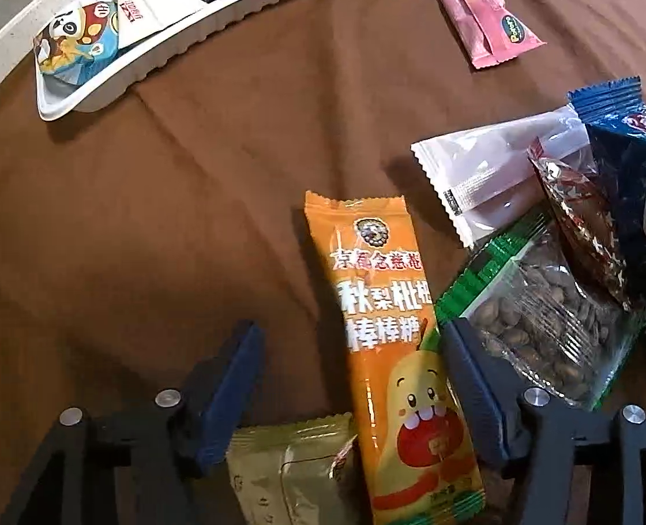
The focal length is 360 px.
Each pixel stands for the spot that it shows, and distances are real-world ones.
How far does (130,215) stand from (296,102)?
0.111m

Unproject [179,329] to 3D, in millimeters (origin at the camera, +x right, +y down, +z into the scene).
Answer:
(-66, 31, 153)

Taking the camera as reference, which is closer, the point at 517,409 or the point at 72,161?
the point at 517,409

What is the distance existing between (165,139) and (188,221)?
0.057m

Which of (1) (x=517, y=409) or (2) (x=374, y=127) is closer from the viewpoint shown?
(1) (x=517, y=409)

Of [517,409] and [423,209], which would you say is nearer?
[517,409]

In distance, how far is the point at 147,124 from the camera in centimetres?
18.8

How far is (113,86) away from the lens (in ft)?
0.608

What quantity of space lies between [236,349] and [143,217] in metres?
0.111

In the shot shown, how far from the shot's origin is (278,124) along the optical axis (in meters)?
0.183

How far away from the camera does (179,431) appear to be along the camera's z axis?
0.071m

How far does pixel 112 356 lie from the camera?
15.0 cm

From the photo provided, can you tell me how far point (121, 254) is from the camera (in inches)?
6.53

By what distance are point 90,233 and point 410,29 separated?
0.240 meters

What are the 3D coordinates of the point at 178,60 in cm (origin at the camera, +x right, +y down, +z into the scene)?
(-10.3, -13.6, 20.3)

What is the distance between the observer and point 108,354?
5.93 inches

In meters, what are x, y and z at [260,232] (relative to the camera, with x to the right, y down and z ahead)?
(-0.030, -0.014, 0.167)

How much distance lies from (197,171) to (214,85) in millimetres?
63

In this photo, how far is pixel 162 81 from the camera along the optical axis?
0.199 meters

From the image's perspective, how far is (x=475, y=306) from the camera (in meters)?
0.137

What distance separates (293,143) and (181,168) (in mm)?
63
